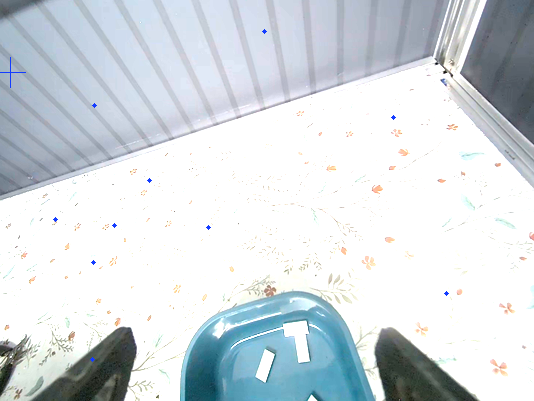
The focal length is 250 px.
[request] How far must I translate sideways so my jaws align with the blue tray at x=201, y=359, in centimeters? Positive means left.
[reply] +5.4
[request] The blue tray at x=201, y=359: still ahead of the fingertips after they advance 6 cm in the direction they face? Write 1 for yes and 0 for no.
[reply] 1
